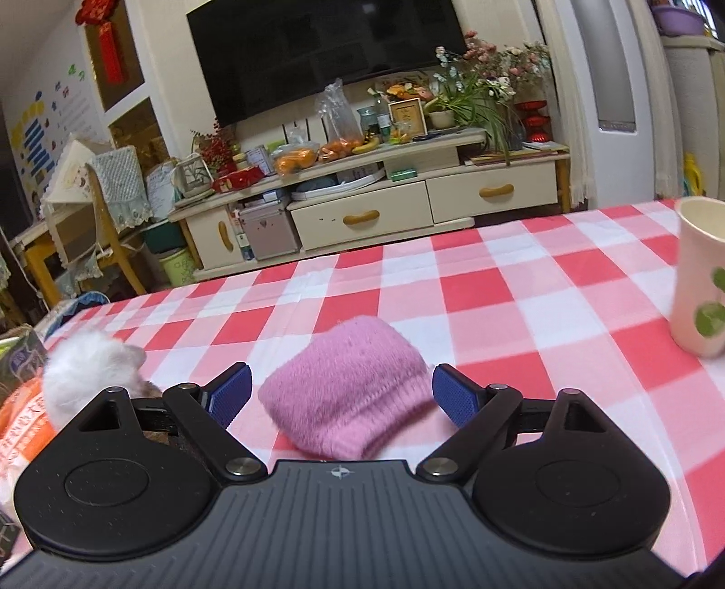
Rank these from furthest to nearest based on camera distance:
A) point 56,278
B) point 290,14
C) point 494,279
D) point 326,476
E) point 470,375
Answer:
point 56,278
point 290,14
point 494,279
point 470,375
point 326,476

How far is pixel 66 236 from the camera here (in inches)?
47.51

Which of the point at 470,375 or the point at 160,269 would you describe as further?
the point at 160,269

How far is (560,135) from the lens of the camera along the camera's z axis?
1055 mm

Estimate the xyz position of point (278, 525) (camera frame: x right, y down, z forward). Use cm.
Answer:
(-0.9, 3.4, 3.9)

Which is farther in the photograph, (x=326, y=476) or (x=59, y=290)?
(x=59, y=290)

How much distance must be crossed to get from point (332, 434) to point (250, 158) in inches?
54.30

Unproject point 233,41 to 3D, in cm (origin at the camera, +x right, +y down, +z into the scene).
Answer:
(-48.7, -107.6, 113.4)

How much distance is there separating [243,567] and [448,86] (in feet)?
4.734

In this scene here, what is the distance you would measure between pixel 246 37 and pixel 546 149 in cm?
130.3

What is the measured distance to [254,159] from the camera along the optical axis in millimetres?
1308

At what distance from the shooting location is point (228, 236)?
1371 millimetres

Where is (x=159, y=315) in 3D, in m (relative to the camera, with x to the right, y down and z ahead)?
(-0.243, 0.035, 0.400)

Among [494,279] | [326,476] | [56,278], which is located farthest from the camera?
[56,278]

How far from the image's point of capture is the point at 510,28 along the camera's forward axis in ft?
3.206

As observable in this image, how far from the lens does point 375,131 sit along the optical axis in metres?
1.258

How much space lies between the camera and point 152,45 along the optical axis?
1.195 m

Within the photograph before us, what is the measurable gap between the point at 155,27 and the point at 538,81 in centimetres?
183.7

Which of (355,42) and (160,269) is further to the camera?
(160,269)

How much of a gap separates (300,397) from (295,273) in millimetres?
247

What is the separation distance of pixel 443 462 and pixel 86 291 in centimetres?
199.8

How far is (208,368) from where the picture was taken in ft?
0.878

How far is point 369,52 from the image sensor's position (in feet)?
3.647
